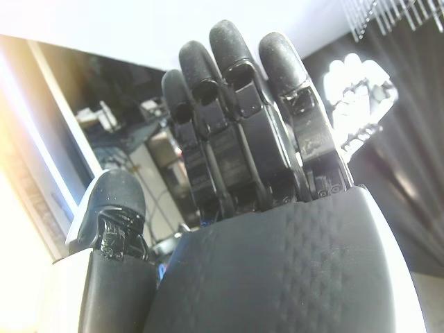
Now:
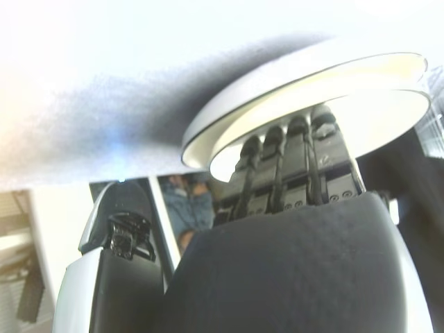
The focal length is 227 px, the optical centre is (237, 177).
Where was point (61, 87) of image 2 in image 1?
out of view
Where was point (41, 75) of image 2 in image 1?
out of view
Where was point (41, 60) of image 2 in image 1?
out of view
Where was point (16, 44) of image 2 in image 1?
out of view
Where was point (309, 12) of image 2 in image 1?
out of view
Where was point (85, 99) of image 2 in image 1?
out of view
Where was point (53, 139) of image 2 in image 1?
out of view
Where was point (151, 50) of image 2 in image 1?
out of view
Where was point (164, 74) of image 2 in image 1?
out of view
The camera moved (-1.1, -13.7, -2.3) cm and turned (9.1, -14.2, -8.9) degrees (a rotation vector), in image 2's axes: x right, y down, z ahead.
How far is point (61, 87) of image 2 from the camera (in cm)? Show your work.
In image 1: out of view, so can't triangulate
Depth by eye: about 10.3 cm
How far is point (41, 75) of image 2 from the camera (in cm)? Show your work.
In image 1: out of view, so can't triangulate
Depth by eye: about 9.3 cm
